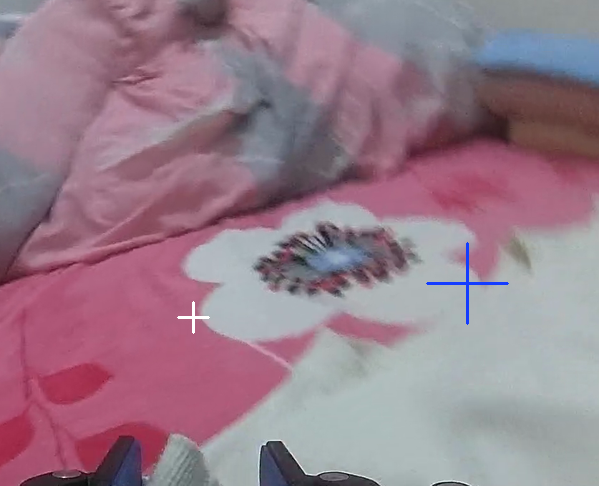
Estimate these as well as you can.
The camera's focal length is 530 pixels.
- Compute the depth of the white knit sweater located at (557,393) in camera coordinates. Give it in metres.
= 0.215
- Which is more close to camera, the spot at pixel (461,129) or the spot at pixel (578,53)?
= spot at pixel (578,53)
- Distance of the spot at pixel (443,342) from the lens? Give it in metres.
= 0.271
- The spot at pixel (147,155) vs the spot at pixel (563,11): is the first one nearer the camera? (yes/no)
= yes
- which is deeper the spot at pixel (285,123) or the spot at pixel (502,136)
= spot at pixel (502,136)
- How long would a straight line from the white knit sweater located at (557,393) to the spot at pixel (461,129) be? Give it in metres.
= 0.561
